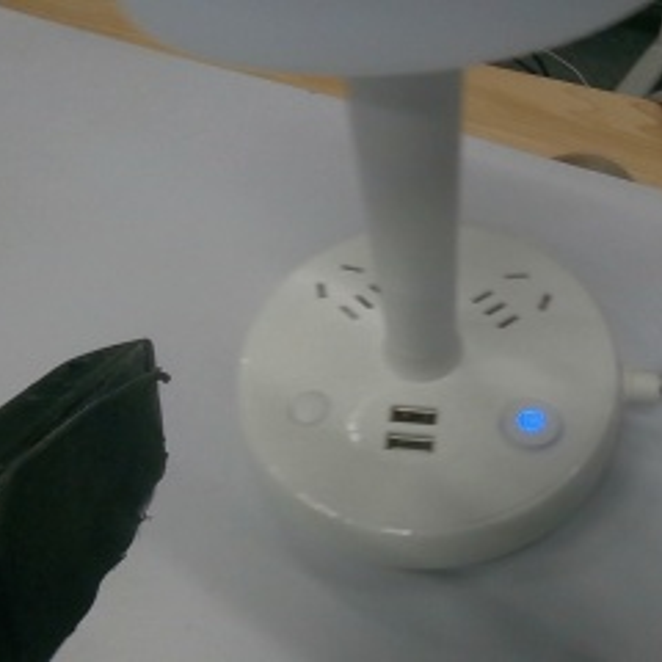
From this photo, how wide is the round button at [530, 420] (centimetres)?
It's about 1.6 centimetres across.
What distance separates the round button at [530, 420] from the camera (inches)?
The camera is 6.5 inches from the round button at [530, 420].
